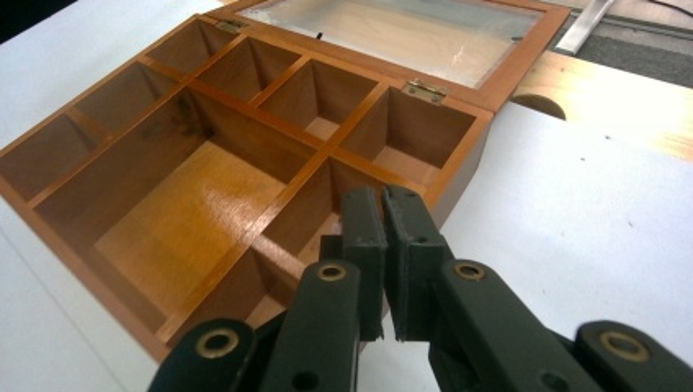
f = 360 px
Input: Please report the distance between the lens and the spot at pixel (80, 350). I need it in inches. Digits only.
Output: 8.0
Input: What's the distance from my viewpoint to the box wall at (464, 159) in inches? Digits only.
Output: 7.1
Input: For the spot at pixel (174, 334) and the spot at pixel (116, 285), which is farther from the camera?
Output: spot at pixel (116, 285)
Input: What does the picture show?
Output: A black robot gripper is above an open, divided box with a clear-paneled lid, on a white surface.
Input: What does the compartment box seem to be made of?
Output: Brown wood
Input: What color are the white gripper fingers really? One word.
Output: Black
